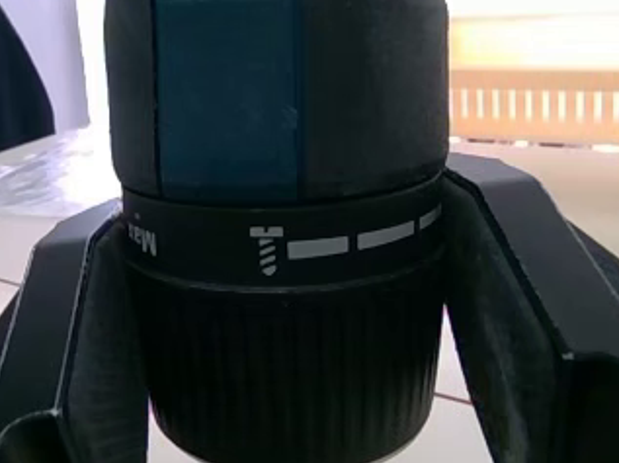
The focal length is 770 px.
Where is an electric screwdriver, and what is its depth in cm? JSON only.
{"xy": [274, 28], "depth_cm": 7.1}
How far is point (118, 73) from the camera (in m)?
0.079
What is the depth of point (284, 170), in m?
0.073
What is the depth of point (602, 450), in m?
0.062
